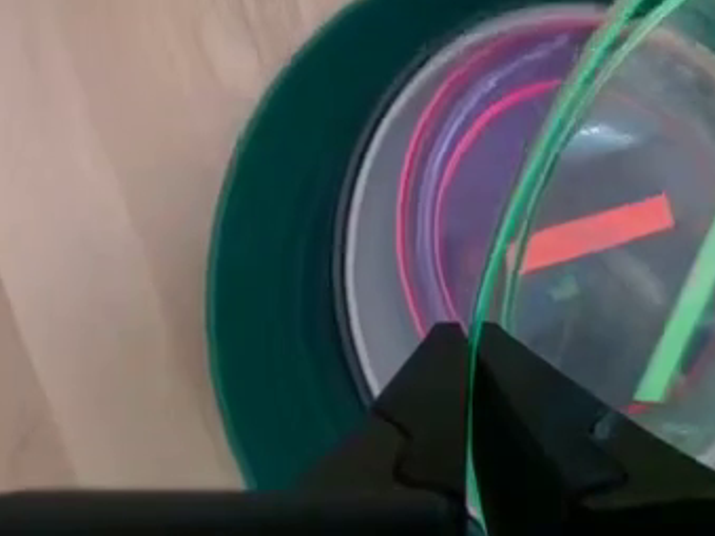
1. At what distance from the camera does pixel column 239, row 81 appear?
26.0 cm
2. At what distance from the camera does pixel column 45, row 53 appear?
24.6 cm
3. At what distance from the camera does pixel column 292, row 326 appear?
21.0 cm
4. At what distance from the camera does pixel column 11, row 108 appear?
24.2 cm
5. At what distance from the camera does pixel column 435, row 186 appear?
21.7 cm
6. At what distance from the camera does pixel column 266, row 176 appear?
21.1 cm
